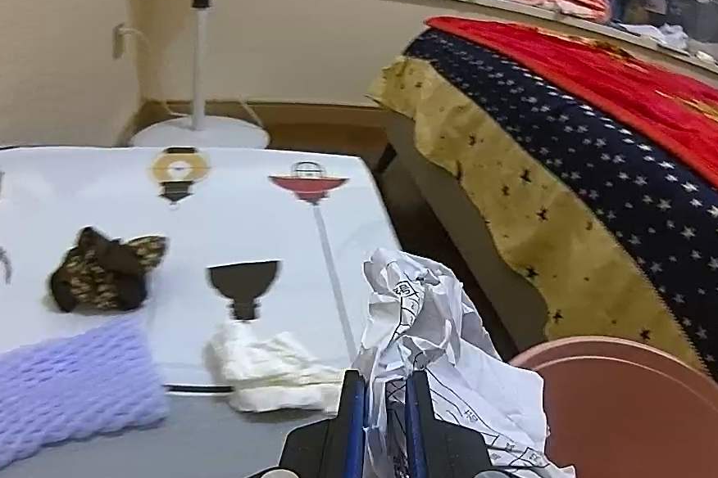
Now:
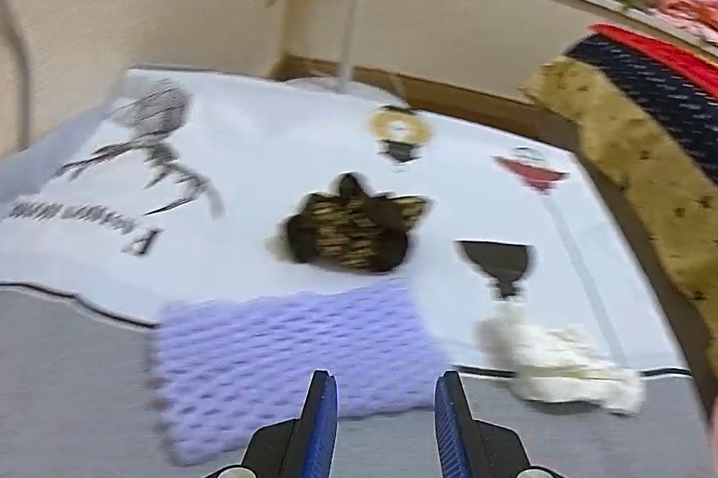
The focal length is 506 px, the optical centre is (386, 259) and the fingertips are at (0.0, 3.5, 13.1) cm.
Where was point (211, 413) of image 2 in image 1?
out of view
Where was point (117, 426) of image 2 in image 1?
out of view
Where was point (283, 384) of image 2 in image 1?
[22, 416]
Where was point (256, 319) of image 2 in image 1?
[13, 365]
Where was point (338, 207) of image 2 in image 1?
[80, 259]
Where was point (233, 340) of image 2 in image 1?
out of view
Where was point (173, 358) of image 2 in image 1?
out of view
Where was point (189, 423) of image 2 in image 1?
out of view
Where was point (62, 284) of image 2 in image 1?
out of view
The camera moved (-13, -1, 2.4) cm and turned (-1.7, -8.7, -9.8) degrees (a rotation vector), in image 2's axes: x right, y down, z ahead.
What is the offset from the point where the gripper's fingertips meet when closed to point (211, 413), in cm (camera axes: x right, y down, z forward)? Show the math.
Same point in image 1: out of view, so can't triangulate
Depth by eye ≈ 20.3 cm
Right of the camera ≈ -7.6 cm
Down from the camera ≈ 6.7 cm
From the fingertips = (right, down, depth) - fingertips = (-7.6, 6.7, 20.3) - (0.0, 3.5, 13.1) = (-7.6, 3.2, 7.2) cm
Between the fingers? no
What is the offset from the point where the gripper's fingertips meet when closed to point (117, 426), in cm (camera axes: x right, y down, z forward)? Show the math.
Same point in image 1: out of view, so can't triangulate
Depth by eye ≈ 19.7 cm
Right of the camera ≈ -12.2 cm
Down from the camera ≈ 7.5 cm
From the fingertips = (right, down, depth) - fingertips = (-12.2, 7.5, 19.7) - (0.0, 3.5, 13.1) = (-12.2, 4.0, 6.6) cm
Between the fingers? no
